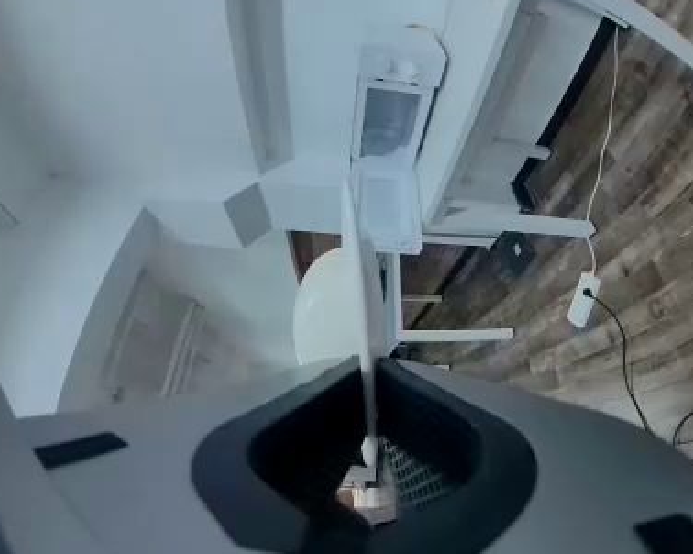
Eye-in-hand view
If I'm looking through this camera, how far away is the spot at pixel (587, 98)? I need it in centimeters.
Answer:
It's 77.7 centimeters away.
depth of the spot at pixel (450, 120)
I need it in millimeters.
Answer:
It's about 619 millimeters away.
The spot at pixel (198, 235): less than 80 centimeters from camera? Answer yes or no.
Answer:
No
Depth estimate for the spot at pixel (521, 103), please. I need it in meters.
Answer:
Somewhere near 0.934 meters.
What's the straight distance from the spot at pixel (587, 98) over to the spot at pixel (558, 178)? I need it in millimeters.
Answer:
417 millimeters or so.
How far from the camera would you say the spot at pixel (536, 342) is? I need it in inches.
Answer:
About 49.7 inches from the camera.
